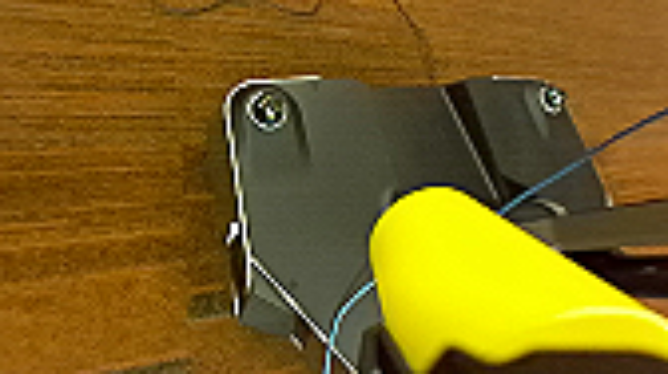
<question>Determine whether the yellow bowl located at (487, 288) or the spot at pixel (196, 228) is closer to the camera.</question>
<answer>the yellow bowl located at (487, 288)</answer>
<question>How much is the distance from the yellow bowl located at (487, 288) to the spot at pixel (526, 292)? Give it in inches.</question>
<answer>0.4 inches</answer>
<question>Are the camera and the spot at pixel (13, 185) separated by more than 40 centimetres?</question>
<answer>yes</answer>
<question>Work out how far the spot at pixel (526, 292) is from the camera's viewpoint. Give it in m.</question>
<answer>0.099 metres</answer>
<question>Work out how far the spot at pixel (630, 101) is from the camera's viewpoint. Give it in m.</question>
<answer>1.221 metres</answer>
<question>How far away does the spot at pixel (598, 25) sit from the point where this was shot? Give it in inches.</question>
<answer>49.5 inches</answer>
